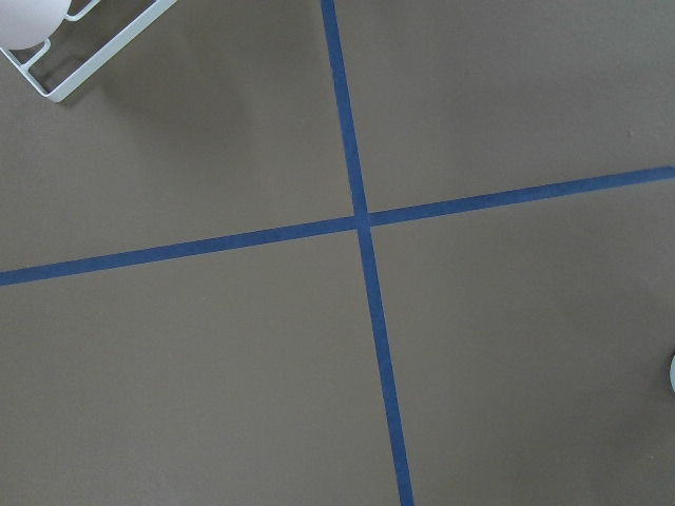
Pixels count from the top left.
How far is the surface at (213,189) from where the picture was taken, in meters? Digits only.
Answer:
0.356
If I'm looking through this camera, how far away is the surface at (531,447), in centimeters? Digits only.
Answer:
36.2
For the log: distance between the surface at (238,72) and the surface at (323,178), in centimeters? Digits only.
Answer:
9.8
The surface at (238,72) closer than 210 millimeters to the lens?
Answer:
no
